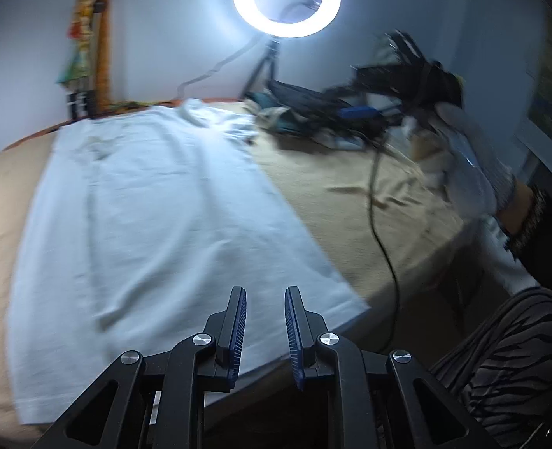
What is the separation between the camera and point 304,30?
1.506ft

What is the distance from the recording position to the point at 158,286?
0.15 m

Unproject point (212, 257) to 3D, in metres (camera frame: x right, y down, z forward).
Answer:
(-0.047, 0.024, 0.173)

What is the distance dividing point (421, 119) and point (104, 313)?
336 mm

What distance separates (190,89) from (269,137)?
0.33 m

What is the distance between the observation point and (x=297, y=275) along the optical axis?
7.16 inches

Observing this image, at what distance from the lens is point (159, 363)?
0.205ft

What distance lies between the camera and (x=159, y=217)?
0.20 m

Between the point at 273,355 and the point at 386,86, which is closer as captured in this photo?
the point at 273,355

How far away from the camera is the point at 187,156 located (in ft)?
0.90

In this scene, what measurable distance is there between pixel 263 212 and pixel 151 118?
31.7 centimetres

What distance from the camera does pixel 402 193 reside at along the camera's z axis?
35.0 centimetres

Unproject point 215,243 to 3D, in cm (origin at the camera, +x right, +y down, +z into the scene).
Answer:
(-4.8, 1.5, 18.3)

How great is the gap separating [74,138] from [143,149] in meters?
0.15

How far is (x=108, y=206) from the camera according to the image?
0.622ft

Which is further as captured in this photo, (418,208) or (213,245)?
(418,208)

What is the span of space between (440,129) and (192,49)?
56.8cm

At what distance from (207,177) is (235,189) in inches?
1.46

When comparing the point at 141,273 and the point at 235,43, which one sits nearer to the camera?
the point at 141,273

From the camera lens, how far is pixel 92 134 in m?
0.29

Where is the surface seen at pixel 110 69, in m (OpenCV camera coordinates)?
(-0.381, -0.369, 0.366)

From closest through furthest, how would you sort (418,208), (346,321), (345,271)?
(346,321)
(345,271)
(418,208)

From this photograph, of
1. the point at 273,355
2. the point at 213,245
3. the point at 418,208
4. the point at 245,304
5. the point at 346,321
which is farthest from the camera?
the point at 418,208
